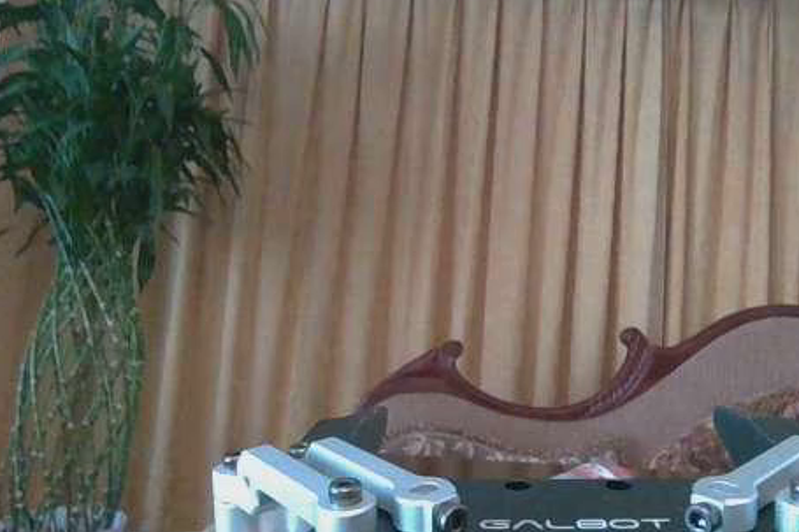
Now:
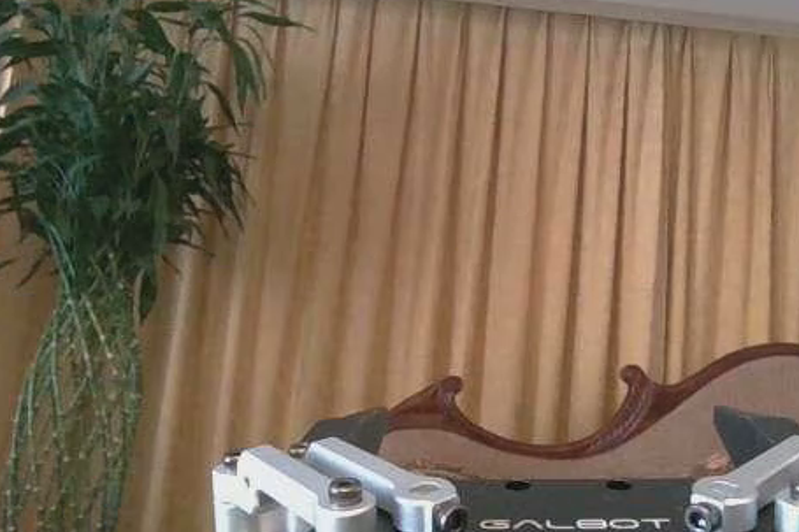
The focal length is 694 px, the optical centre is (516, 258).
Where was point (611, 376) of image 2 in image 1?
[611, 339]
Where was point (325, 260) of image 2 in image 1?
[323, 227]
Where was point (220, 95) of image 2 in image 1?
[212, 60]
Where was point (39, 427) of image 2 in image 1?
[42, 395]
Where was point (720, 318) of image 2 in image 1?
[719, 280]
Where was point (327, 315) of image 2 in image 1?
[326, 282]
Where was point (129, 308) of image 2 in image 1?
[128, 276]
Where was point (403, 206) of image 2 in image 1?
[400, 172]
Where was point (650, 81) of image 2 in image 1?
[648, 43]
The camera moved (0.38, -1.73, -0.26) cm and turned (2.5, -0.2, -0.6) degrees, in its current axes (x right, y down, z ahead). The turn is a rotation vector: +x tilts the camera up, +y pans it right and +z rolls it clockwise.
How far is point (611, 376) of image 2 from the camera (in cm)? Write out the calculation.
Match in image 1: (611, 339)
Lens distortion: small
With the camera's turn undone = (611, 339) rotated by (-2.5, 0.2, 0.6) degrees = (613, 371)
Shift in y = 371 - 376 = -5 px, too small to triangulate
Depth ≈ 260.0 cm
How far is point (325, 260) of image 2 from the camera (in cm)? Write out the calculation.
Match in image 1: (323, 227)
Lens distortion: small
With the camera's turn undone = (323, 227) rotated by (-2.5, 0.2, 0.6) degrees = (326, 255)
Shift in y = 255 - 260 = -5 px, too small to triangulate
Depth ≈ 264.0 cm
